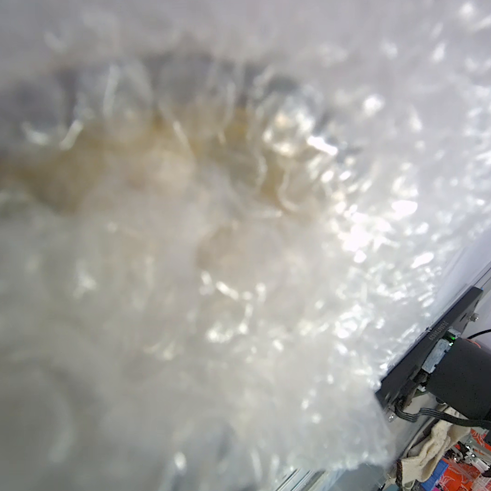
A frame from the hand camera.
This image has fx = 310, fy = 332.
Question: Please say distance from gripper finger tip until the black plate at (438, 331).
Answer: 31.0 cm

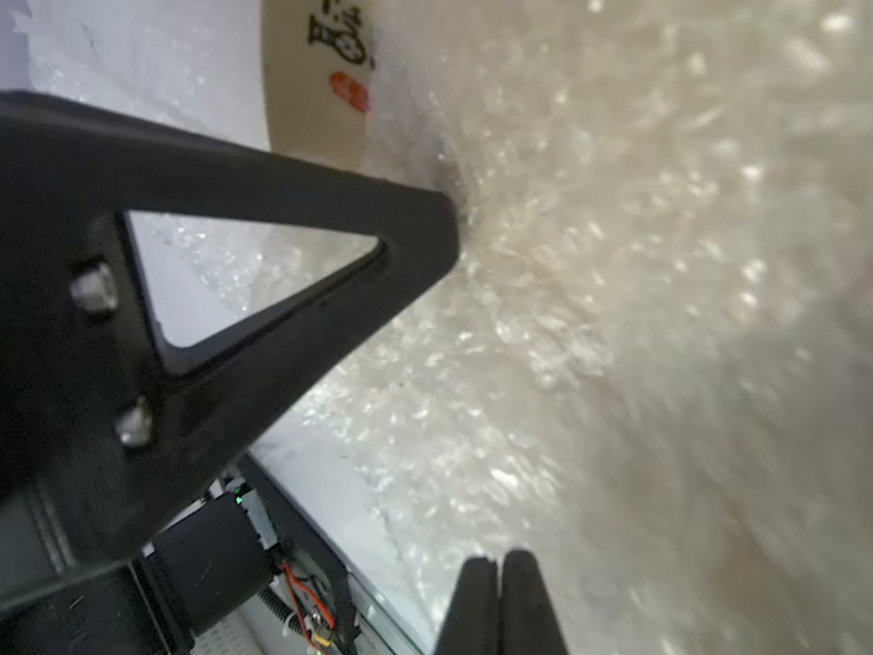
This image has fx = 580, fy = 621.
Question: Please say distance from gripper finger tip until the wrap at (707, 153).
Answer: 7.2 cm

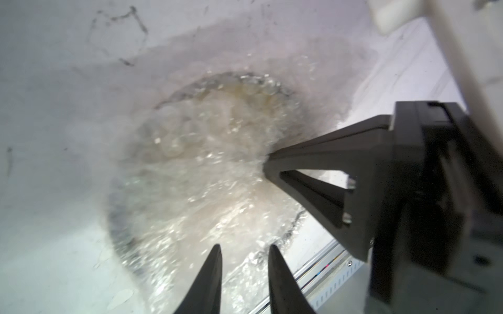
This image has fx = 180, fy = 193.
Question: Please say distance from gripper finger tip until the pale plate at (206, 130).
Answer: 7.2 cm

